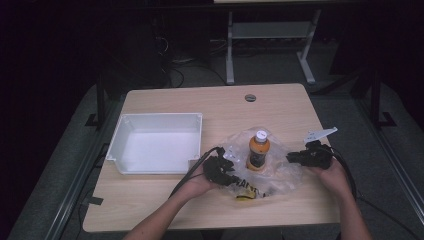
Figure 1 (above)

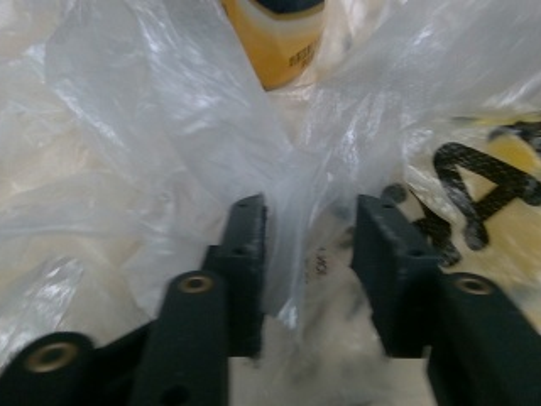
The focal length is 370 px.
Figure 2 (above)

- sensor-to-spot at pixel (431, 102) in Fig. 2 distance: 0.124 m
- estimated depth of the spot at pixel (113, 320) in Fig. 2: 0.099 m
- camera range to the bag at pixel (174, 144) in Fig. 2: 0.110 m
